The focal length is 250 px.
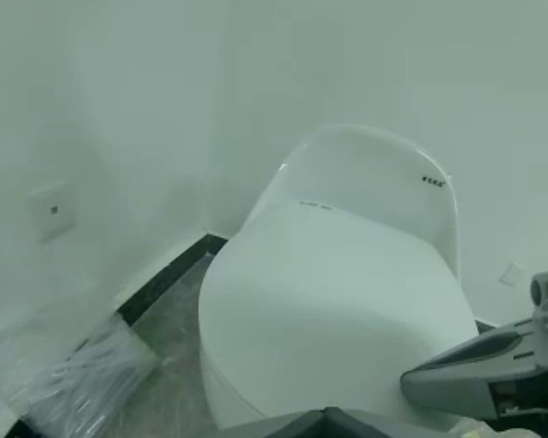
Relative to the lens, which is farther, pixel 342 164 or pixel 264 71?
pixel 264 71

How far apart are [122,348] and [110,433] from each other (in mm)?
193

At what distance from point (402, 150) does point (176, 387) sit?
2.411 feet

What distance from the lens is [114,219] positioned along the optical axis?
58.0cm

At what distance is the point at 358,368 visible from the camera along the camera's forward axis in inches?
6.12

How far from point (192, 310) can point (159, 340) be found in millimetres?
144

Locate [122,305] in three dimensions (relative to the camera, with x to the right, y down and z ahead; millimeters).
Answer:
(-413, 206, 599)

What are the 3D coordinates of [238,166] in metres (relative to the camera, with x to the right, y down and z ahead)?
(-0.121, -0.182, 0.889)

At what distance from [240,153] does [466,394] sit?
2.868 ft

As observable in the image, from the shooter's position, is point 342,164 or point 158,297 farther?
point 158,297

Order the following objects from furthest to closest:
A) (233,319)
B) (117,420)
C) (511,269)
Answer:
(511,269) > (117,420) > (233,319)

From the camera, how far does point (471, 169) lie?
0.631 metres

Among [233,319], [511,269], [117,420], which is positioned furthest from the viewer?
[511,269]

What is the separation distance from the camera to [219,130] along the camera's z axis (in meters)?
0.868

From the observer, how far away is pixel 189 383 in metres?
0.513

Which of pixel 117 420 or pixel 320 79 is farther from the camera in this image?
pixel 320 79

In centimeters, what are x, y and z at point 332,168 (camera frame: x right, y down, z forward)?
(11.1, -10.3, 49.0)

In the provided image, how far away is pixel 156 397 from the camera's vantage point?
18.23 inches

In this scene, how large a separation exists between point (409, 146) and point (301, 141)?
0.700 feet

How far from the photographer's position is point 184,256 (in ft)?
2.899

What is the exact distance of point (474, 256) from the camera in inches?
27.44

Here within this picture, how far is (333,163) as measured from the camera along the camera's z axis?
1.606ft

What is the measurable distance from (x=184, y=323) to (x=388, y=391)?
2.228 feet
